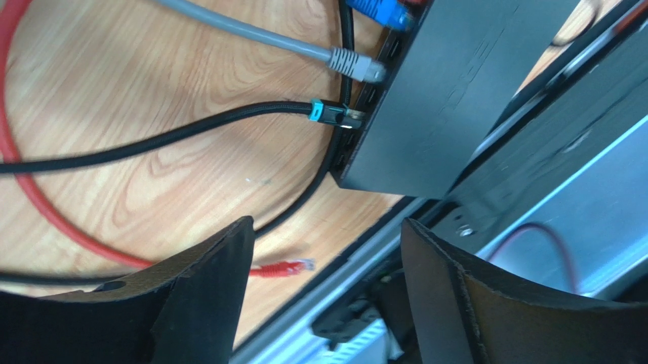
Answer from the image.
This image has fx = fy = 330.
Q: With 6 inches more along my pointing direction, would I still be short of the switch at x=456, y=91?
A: nope
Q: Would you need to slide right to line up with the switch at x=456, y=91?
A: yep
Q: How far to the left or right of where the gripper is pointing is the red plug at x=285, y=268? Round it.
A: left by 3 centimetres
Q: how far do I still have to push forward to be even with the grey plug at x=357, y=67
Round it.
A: approximately 8 centimetres
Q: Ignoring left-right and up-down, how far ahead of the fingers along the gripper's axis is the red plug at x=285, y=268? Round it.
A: approximately 4 centimetres
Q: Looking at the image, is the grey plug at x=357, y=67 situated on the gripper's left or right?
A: right
